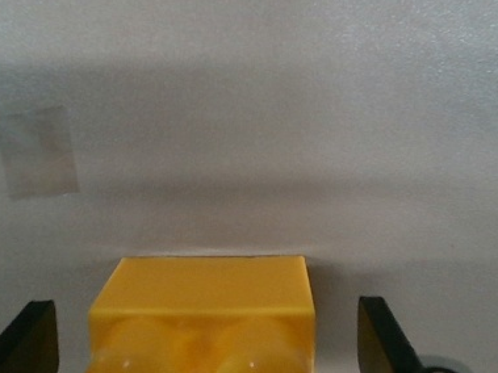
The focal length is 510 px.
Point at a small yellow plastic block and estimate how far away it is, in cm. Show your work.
Pixel: (195, 334)
Edges: (91, 340), (313, 340)
Size in the image = 313 - 91 = 222 px
Physical size ~ 6.2 cm
Depth = focal length * physical size / size in the image = 510 * 6.2 / 222 = 14.2 cm
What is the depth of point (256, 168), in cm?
17.0
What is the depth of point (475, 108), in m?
0.167
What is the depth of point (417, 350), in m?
0.178
